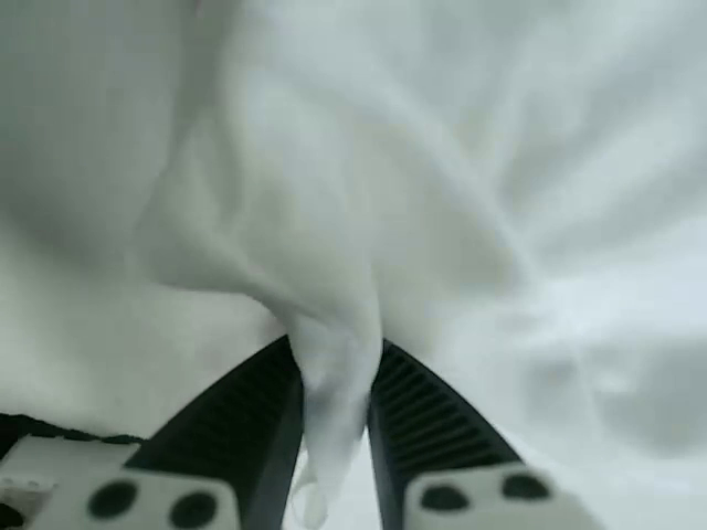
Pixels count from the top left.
A string stretched from the spot at pixel (213, 198) to the spot at pixel (150, 309) would measure 45 mm.
In this image, the depth of the spot at pixel (257, 321) is roughly 134 mm.
Comparing the spot at pixel (518, 470) and the spot at pixel (33, 491), the more distant object is the spot at pixel (33, 491).
Measured from the camera, the spot at pixel (141, 41) is 95 mm away.
The spot at pixel (141, 41) lies at a distance from the spot at pixel (33, 491) of about 167 mm.
The depth of the spot at pixel (176, 120) is 106 mm.
Of the spot at pixel (150, 309) and the spot at pixel (213, 198), the camera is closer to the spot at pixel (213, 198).
